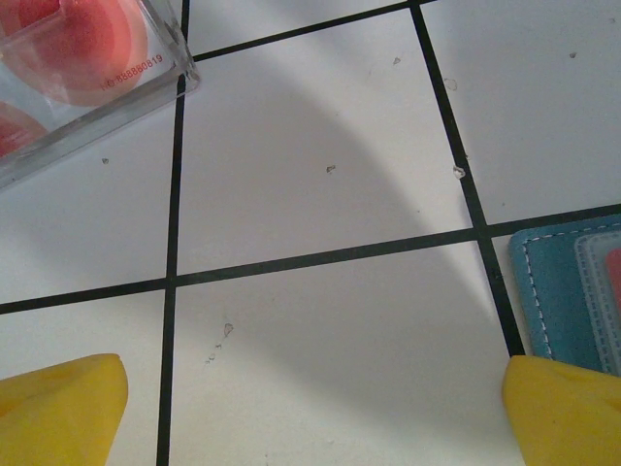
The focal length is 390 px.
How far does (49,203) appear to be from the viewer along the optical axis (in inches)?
6.03

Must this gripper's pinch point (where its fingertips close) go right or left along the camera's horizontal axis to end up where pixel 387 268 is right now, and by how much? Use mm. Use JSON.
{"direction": "right", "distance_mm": 22}

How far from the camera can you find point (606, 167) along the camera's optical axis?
11.1 centimetres

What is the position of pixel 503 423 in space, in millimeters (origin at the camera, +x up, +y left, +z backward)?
(-46, -48, -94)

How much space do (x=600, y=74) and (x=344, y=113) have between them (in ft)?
0.272

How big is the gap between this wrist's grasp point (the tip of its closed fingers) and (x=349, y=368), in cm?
1.6

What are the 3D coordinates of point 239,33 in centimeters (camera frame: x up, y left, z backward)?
(8.8, 3.0, -16.7)

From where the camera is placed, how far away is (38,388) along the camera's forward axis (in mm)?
73

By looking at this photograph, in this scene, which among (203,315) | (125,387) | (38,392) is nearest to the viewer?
(38,392)

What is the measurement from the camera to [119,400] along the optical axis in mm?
93

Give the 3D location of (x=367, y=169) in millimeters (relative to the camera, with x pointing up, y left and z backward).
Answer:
(22, -20, -128)

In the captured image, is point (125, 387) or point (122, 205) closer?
point (125, 387)

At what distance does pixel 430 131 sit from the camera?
0.128m

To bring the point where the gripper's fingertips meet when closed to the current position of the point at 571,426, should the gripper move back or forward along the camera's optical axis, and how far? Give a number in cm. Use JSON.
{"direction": "back", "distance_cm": 2.2}

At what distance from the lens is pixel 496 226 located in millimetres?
112

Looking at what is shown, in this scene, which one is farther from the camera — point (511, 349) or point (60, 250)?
point (60, 250)

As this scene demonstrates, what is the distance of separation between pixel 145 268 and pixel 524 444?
4.75 inches

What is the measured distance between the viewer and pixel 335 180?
0.424 ft

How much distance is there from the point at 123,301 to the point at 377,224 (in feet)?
0.290

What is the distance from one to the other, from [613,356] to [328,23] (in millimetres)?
148

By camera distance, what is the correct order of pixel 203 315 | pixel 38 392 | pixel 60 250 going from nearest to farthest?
pixel 38 392, pixel 203 315, pixel 60 250

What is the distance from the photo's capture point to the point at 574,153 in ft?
0.376

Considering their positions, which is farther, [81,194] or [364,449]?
[81,194]

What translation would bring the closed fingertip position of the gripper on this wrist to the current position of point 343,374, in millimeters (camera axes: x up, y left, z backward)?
(-4, -8, -12)

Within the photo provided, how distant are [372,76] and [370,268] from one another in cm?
7.4

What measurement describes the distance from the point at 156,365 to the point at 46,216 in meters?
0.082

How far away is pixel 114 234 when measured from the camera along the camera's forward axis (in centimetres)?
14.0
